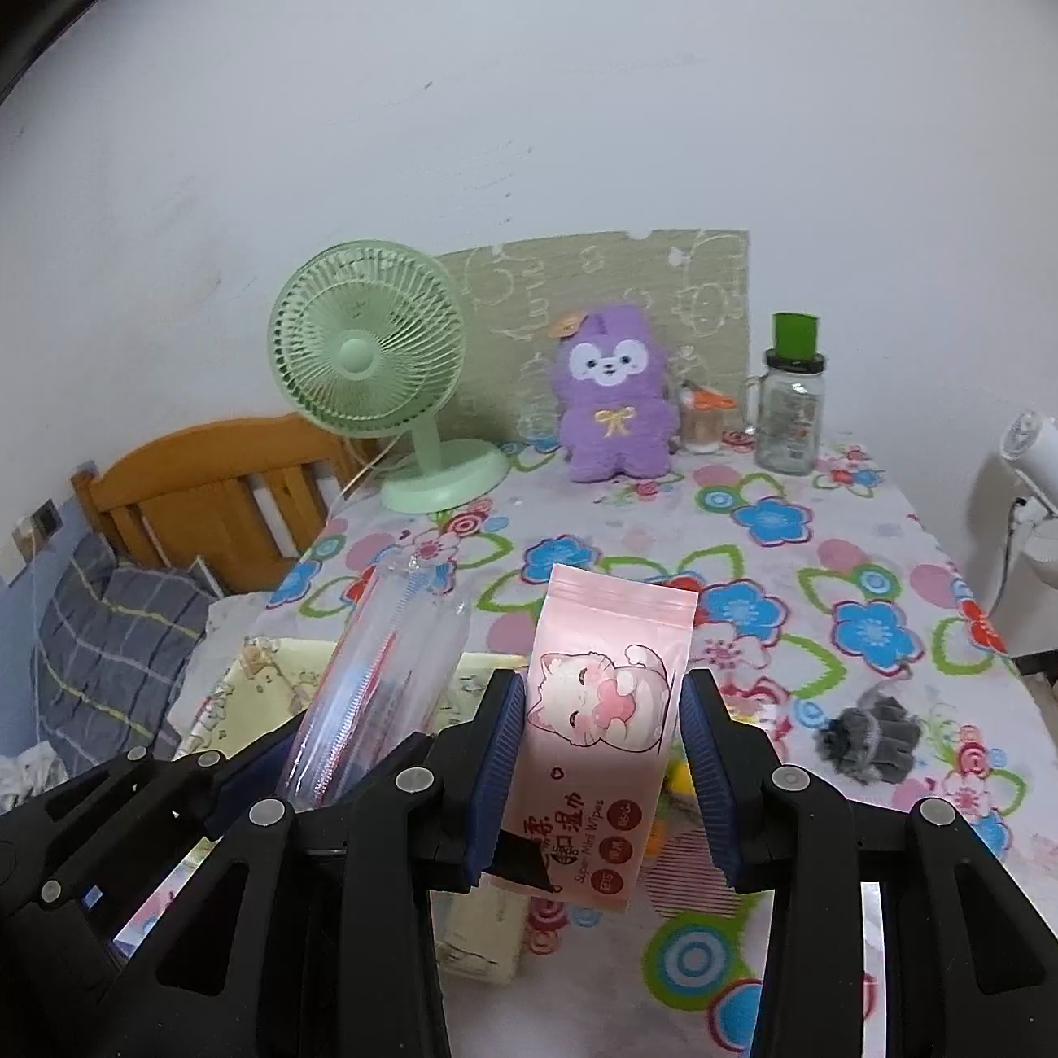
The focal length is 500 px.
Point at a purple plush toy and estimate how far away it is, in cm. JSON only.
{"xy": [611, 369], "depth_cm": 56.0}
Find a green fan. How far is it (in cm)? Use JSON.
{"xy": [367, 328], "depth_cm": 41.0}
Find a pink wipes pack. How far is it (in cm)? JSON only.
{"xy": [611, 644], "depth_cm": 12.7}
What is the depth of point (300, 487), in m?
0.75
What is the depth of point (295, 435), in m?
0.68
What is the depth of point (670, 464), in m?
0.60
